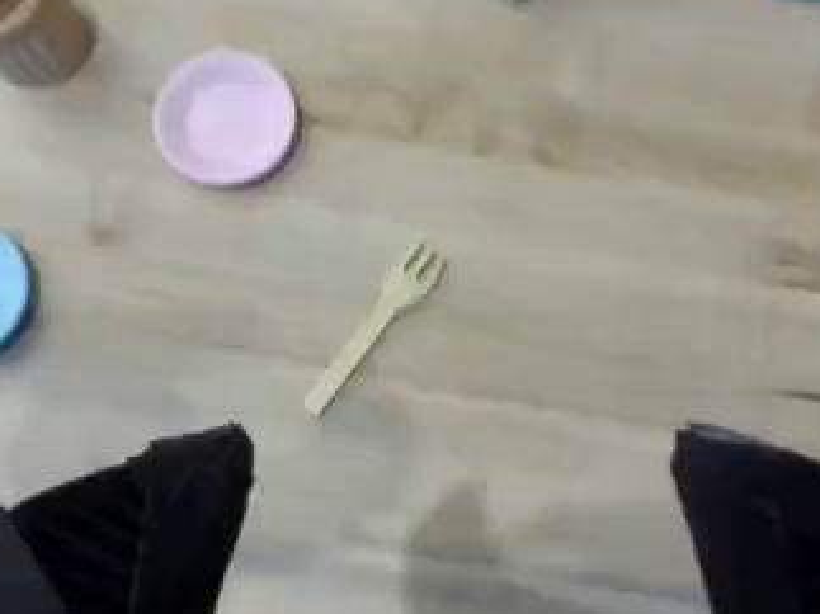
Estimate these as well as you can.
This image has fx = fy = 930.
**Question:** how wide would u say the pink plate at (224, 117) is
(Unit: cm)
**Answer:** Looks like 8.2 centimeters.

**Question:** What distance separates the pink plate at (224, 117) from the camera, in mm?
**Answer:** It's roughly 521 millimeters from the lens.

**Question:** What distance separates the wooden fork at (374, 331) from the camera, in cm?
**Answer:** About 50.1 centimeters from the camera.

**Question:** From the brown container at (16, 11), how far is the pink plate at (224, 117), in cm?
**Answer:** ~11.4 centimeters

